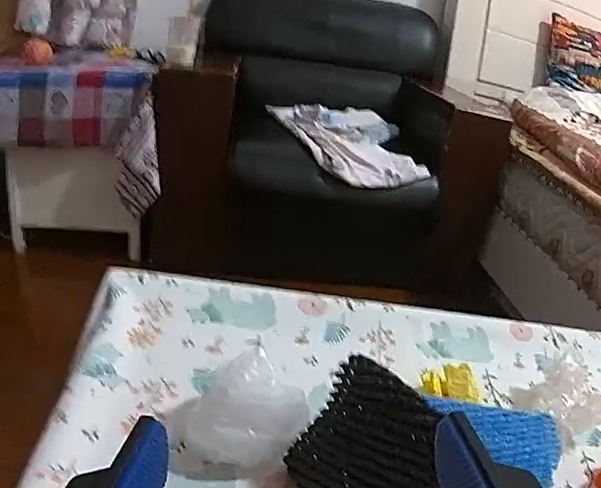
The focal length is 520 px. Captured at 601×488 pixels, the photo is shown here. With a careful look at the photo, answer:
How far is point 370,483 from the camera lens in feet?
0.727

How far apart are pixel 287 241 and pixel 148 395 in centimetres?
102.8

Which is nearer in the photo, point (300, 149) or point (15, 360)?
point (15, 360)

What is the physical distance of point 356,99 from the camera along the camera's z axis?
1.641m

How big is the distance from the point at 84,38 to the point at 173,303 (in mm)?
1495

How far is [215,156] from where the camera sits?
1.225 metres

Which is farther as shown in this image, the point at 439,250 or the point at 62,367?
the point at 439,250

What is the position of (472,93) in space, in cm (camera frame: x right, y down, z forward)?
(63.1, -56.8, 180.4)

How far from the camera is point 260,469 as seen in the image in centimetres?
27.3

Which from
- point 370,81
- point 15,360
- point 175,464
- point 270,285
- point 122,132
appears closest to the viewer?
point 175,464

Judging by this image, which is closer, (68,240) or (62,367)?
(62,367)

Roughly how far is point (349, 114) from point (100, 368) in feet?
4.515

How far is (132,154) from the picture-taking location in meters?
1.205

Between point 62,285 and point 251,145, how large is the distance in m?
0.607

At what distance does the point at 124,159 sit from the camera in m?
1.211

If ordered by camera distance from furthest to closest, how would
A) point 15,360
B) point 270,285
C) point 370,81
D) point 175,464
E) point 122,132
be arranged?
1. point 370,81
2. point 270,285
3. point 122,132
4. point 15,360
5. point 175,464

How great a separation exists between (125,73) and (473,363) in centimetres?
107.9

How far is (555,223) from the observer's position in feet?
3.691

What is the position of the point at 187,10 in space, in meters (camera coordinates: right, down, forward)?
(-0.386, -0.813, 1.646)

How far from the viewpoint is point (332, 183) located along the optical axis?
49.45 inches

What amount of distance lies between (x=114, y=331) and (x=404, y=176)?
3.444 feet

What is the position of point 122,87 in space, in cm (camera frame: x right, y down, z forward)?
(-42.8, -38.6, 117.5)

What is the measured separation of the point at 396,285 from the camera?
142.7 centimetres
